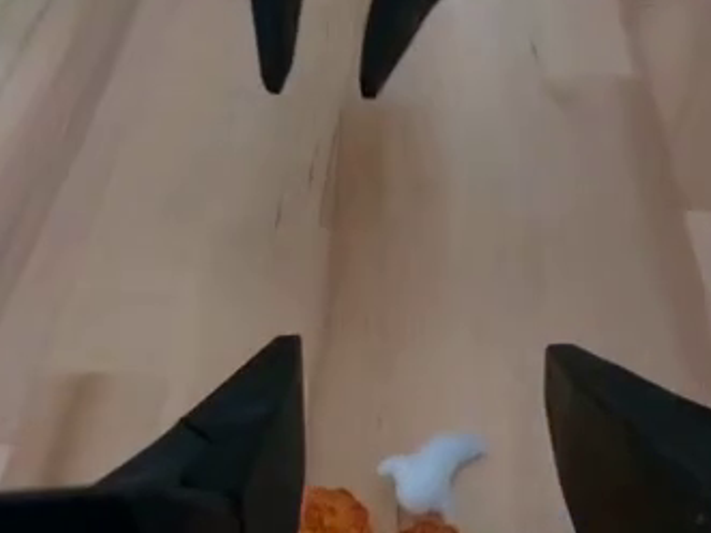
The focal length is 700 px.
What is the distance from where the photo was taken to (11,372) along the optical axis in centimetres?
24.2

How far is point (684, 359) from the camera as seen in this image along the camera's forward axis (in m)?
0.228

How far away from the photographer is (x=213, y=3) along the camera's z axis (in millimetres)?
361

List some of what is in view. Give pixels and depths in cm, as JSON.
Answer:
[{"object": "white trinket", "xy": [428, 476], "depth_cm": 20.2}]

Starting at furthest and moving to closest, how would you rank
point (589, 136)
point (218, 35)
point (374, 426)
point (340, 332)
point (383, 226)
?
point (218, 35)
point (589, 136)
point (383, 226)
point (340, 332)
point (374, 426)

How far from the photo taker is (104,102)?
1.051 ft

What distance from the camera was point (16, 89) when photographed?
329 millimetres

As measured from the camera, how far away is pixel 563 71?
31.7 centimetres

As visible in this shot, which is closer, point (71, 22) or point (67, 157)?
point (67, 157)

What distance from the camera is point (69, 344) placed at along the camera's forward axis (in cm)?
24.7

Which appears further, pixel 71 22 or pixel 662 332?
pixel 71 22

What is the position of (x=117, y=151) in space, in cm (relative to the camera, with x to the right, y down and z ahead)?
(-10.1, -4.9, 30.1)

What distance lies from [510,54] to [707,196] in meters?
0.114

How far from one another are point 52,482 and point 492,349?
0.478 ft

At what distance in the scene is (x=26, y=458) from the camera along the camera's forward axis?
8.81 inches

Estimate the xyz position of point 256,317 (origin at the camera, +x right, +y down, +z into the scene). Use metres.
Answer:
(-0.034, 0.018, 0.249)

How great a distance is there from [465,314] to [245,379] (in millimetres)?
165

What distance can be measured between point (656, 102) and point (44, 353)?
0.268 m
